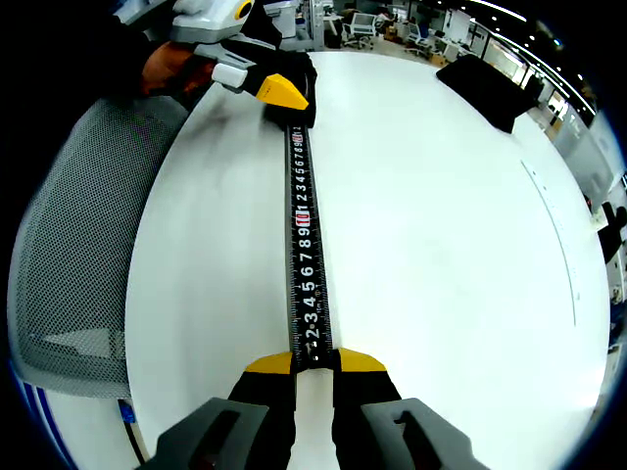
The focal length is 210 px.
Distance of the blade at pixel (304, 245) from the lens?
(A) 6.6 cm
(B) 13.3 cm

B

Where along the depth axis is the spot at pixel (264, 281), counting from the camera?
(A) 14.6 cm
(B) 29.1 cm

A

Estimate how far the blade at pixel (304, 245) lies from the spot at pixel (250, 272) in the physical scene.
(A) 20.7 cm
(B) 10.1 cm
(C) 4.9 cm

C

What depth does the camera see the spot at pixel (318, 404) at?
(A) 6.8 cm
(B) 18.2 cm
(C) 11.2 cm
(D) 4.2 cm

C

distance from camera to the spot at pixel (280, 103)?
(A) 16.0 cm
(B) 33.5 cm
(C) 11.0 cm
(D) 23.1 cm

A

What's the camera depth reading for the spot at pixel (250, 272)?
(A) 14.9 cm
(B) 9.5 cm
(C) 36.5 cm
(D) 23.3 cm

A

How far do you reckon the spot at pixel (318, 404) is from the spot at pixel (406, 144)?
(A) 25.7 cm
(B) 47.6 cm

A

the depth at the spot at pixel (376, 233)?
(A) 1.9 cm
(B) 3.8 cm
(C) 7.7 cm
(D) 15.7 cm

D

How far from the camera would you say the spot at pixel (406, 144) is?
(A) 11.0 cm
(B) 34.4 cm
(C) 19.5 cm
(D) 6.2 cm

C

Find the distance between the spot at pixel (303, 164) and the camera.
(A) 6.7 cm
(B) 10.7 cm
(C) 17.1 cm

C

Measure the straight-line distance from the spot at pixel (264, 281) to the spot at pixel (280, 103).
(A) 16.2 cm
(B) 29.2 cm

A

